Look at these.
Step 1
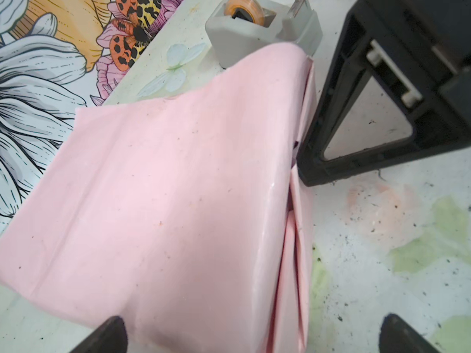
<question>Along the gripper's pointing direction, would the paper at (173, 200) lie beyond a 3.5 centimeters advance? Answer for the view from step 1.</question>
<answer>yes</answer>
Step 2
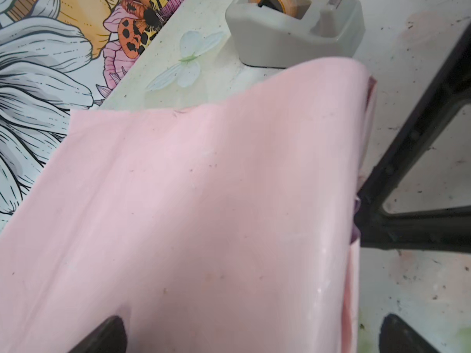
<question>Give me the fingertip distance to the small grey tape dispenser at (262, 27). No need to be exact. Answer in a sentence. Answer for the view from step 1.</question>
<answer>The small grey tape dispenser at (262, 27) lies roughly 26 centimeters from the fingertips.</answer>
